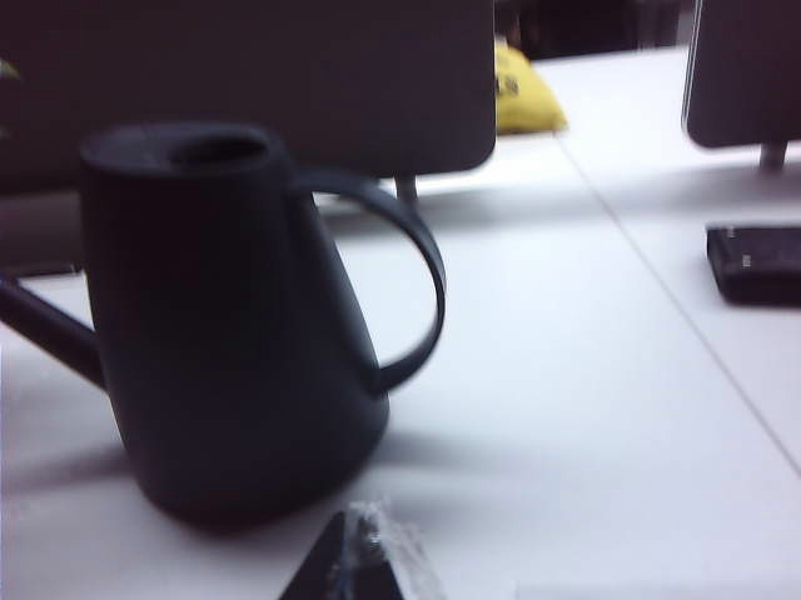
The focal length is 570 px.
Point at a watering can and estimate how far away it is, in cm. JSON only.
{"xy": [232, 325], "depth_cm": 24.6}
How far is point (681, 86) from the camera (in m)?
0.956
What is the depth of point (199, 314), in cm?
24.3
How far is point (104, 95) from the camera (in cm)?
58.9
